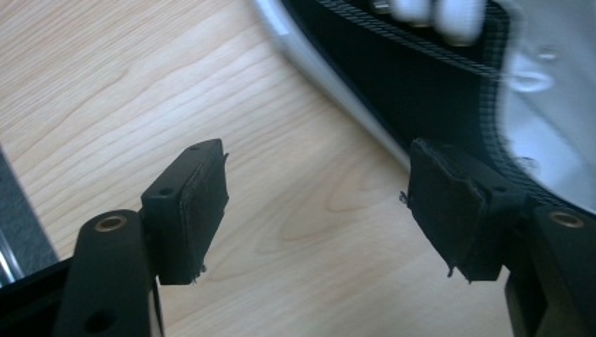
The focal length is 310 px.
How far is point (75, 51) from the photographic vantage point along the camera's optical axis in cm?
17.9

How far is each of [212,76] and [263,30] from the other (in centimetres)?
3.9

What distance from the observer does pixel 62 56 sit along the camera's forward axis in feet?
0.59

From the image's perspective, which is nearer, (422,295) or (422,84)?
(422,84)

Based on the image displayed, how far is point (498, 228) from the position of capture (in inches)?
2.84

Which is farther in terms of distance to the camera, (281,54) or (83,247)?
(281,54)

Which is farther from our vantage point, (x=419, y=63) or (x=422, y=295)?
(x=422, y=295)

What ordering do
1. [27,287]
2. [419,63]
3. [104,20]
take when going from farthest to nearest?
[104,20]
[419,63]
[27,287]

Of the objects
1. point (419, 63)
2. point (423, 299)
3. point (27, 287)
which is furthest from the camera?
point (423, 299)

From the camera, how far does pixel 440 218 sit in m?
0.09

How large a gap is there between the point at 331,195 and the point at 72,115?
0.515 ft

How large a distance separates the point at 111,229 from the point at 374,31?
0.420 feet

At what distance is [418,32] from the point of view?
0.428 feet

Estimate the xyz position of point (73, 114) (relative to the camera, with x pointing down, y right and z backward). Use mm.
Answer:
(-31, -130, -177)

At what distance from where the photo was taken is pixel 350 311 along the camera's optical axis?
16.0 centimetres

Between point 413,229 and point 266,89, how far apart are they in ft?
0.36

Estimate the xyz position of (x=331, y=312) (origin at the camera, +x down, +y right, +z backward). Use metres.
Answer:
(0.077, 0.018, -0.161)

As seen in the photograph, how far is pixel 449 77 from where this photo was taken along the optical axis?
13.0cm

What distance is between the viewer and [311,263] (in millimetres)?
163

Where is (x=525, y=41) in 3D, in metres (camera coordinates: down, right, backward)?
(-0.066, 0.118, -0.156)

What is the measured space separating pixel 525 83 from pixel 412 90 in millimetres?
68

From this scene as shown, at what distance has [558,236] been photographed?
6.1 centimetres

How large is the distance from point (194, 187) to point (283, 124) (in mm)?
95
